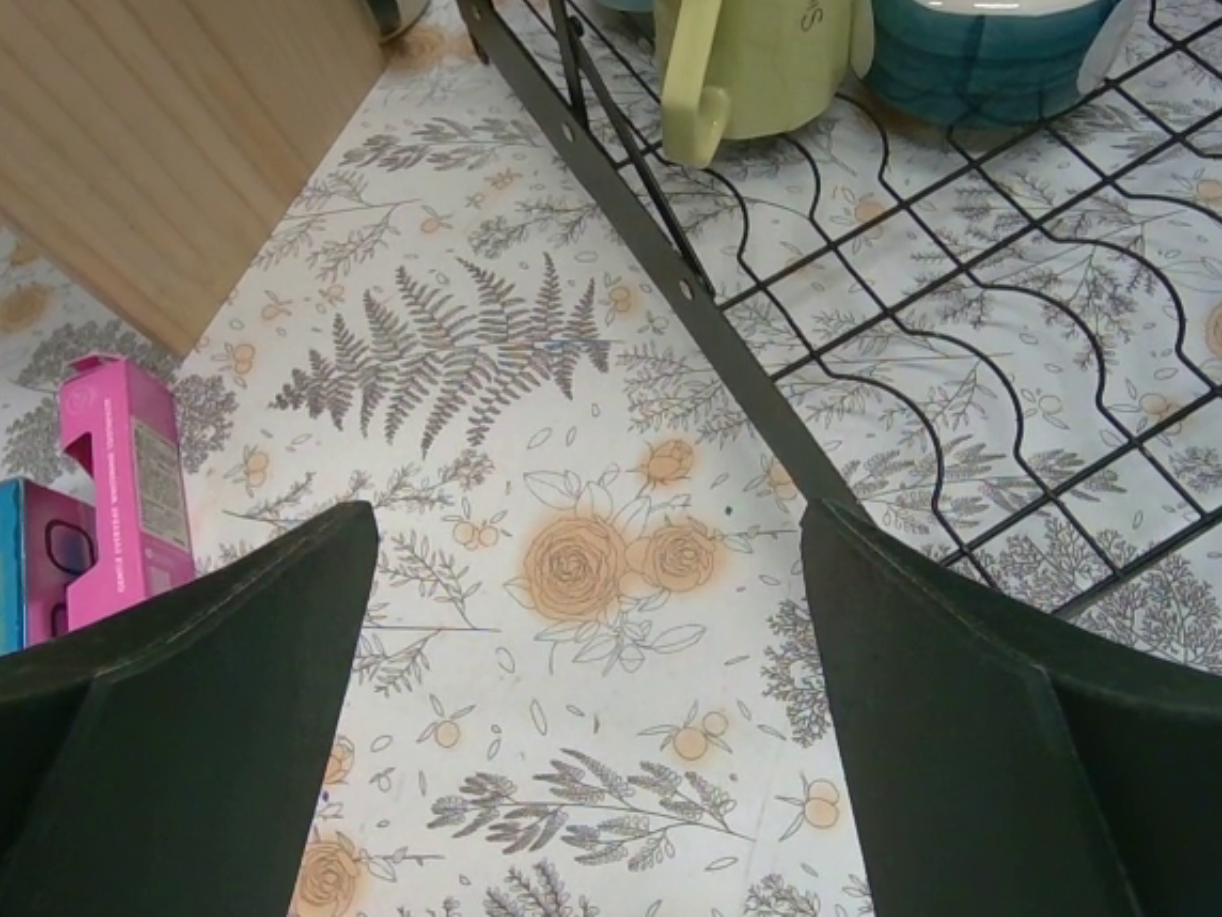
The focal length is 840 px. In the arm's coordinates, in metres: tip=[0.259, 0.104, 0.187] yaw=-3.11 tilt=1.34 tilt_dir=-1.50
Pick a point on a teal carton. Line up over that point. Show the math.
Teal carton: pixel (16, 541)
Going straight down, the gripper lands at: (677, 681)
Gap right in the image ≈ -0.247 m
Gap up in the image ≈ 0.049 m
Image right, in the arm's axes = (cos(yaw), sin(yaw)) = (cos(-3.11), sin(-3.11)) = (-1.000, -0.032)
Image up, in the arm's axes = (-sin(yaw), cos(yaw)) = (0.032, -1.000)
Move = gap right * image right + gap up * image up = -0.247 * (-1.000, -0.032) + 0.049 * (0.032, -1.000) = (0.249, -0.041) m
Target = tip + move = (0.259, 0.104) + (0.249, -0.041) = (0.508, 0.063) m
Distance to move = sqrt(0.249^2 + (-0.041)^2) = 0.252 m
Lined up to begin with (within 0.02 m)? 0.252 >= 0.02, so no
